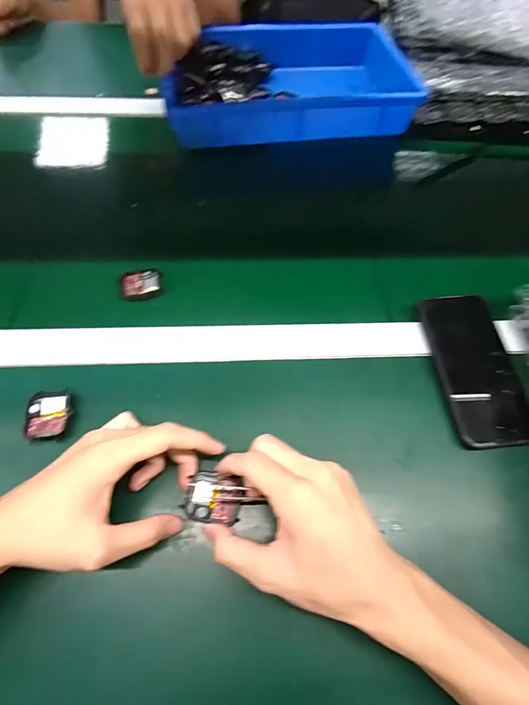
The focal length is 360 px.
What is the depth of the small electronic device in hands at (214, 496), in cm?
30.2
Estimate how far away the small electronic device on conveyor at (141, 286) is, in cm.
41.4
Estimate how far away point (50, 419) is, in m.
0.325
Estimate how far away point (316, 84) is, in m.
0.553
